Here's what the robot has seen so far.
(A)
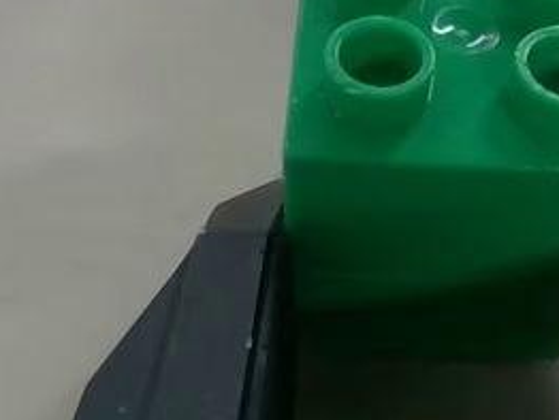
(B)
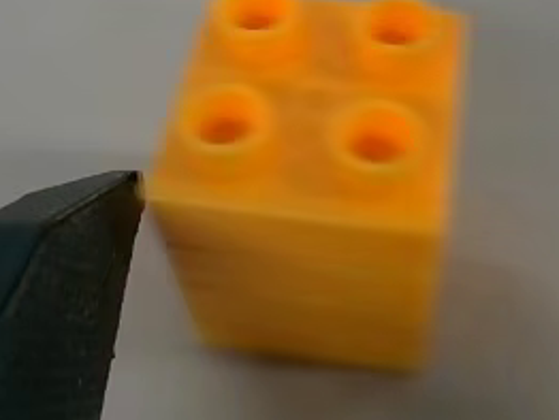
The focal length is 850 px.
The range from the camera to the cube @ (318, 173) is 93 millimeters.
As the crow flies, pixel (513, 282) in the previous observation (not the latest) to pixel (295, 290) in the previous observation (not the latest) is 21 millimeters.
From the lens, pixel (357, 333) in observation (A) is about 86 millimeters away.
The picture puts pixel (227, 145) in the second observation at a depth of 93 millimeters.
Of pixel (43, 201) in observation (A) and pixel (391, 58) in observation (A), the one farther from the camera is pixel (43, 201) in observation (A).
